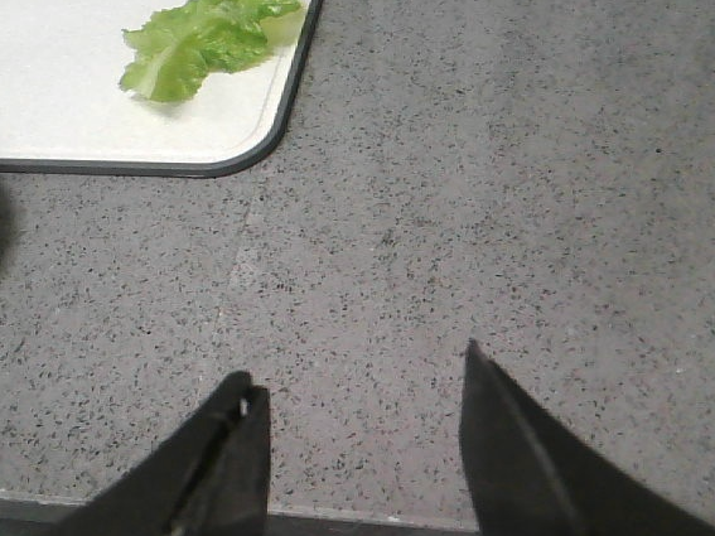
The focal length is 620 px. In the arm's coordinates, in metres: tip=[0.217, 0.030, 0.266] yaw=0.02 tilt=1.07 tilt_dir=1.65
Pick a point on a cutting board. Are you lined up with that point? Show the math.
Cutting board: pixel (51, 68)
Spot straight below the gripper: below the image
Error right in the image ≈ -0.242 m
Error up in the image ≈ 0.351 m
Image right, in the arm's axes = (cos(yaw), sin(yaw)) = (cos(0.02), sin(0.02)) = (1.000, 0.020)
Image up, in the arm's axes = (-sin(yaw), cos(yaw)) = (-0.020, 1.000)
Move = error right × image right + error up × image up = -0.242 × (1.000, 0.020) + 0.351 × (-0.020, 1.000) = (-0.249, 0.346) m
New position = tip + move = (0.217, 0.030) + (-0.249, 0.346) = (-0.032, 0.376) m
Length of the move = √((-0.249)² + 0.346²) = 0.426 m
Lined up (within 0.02 m)? 0.426 ≥ 0.02, so no
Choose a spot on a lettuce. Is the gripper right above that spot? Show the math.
Lettuce: pixel (209, 33)
Spot straight below the gripper: below the image
Error right in the image ≈ -0.117 m
Error up in the image ≈ 0.351 m
Image right, in the arm's axes = (cos(yaw), sin(yaw)) = (cos(0.02), sin(0.02)) = (1.000, 0.020)
Image up, in the arm's axes = (-sin(yaw), cos(yaw)) = (-0.020, 1.000)
Move = error right × image right + error up × image up = -0.117 × (1.000, 0.020) + 0.351 × (-0.020, 1.000) = (-0.124, 0.349) m
New position = tip + move = (0.217, 0.030) + (-0.124, 0.349) = (0.093, 0.379) m
Length of the move = √((-0.124)² + 0.349²) = 0.370 m
Lined up (within 0.02 m)? 0.370 ≥ 0.02, so no
